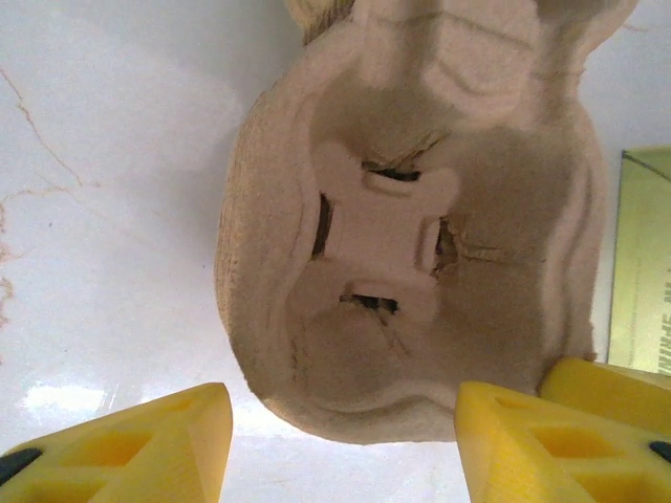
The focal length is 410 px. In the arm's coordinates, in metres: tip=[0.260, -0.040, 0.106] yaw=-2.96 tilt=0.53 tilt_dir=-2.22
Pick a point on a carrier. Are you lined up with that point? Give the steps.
Carrier: at (409, 209)
Spot straight below the gripper: (258, 313)
Error right in the image: about 0.047 m
Error up in the image: about 0.044 m
Image right, in the arm's axes = (cos(yaw), sin(yaw)) = (cos(-2.96), sin(-2.96)) = (-0.984, -0.181)
Image up, in the arm's axes = (-sin(yaw), cos(yaw)) = (0.181, -0.984)
Move = error right * image right + error up * image up = 0.047 * (-0.984, -0.181) + 0.044 * (0.181, -0.984) = (-0.038, -0.052) m
New position = tip + move = (0.260, -0.040) + (-0.038, -0.052) = (0.222, -0.092) m
Length of the move = sqrt((-0.038)^2 + (-0.052)^2) = 0.064 m
Lined up (within 0.02 m)? 0.064 >= 0.02, so no
